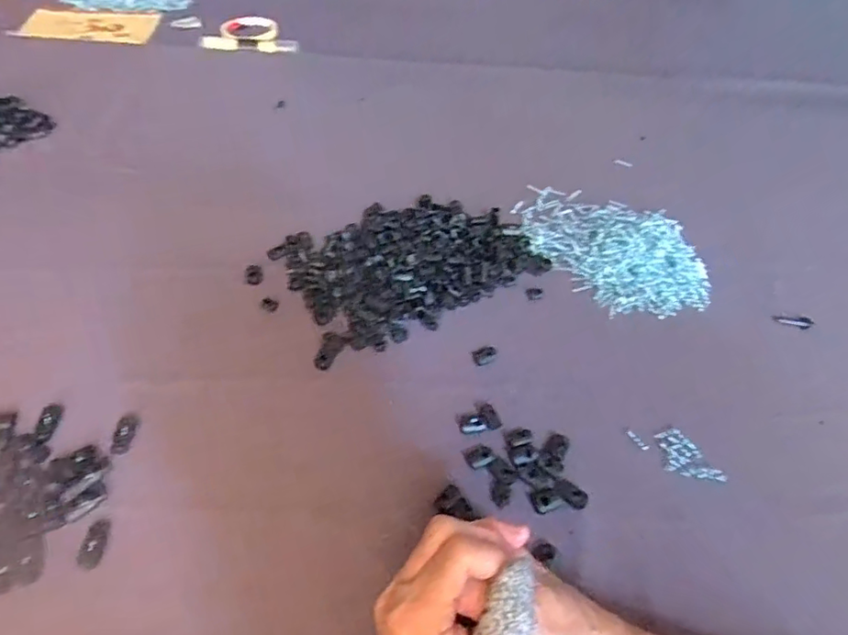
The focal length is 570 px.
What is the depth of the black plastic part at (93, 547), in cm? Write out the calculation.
Edges: (107, 518), (83, 568)
Physical span ≈ 3.8 cm
Span in the image = sqrt((107 - 83)^2 + (568 - 518)^2) = 55 px
Distance from the camera = focal length * physical span / span in the image = 570 * 3.8 / 55 = 39.4 cm
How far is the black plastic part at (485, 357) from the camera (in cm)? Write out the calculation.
Edges: (472, 360), (497, 350)
Physical span ≈ 2.4 cm
Span in the image = sqrt((497 - 472)^2 + (360 - 350)^2) = 27 px
Distance from the camera = focal length * physical span / span in the image = 570 * 2.4 / 27 = 50.7 cm
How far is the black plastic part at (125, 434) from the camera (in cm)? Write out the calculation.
Edges: (132, 413), (116, 455)
Physical span ≈ 3.5 cm
Span in the image = sqrt((132 - 116)^2 + (455 - 413)^2) = 45 px
Distance from the camera = focal length * physical span / span in the image = 570 * 3.5 / 45 = 44.3 cm
